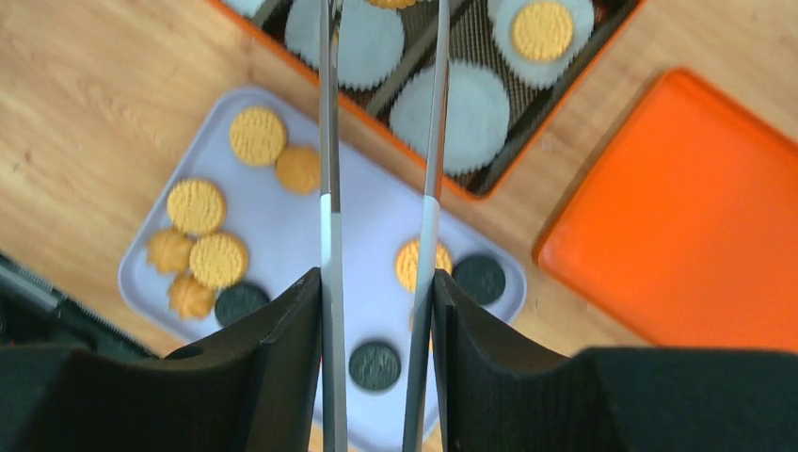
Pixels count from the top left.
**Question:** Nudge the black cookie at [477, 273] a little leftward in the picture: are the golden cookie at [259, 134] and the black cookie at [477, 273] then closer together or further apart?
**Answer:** closer together

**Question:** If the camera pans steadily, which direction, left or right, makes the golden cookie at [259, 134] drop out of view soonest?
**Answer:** right

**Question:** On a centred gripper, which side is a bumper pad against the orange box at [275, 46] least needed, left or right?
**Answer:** right

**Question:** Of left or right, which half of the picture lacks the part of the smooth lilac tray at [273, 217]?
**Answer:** right

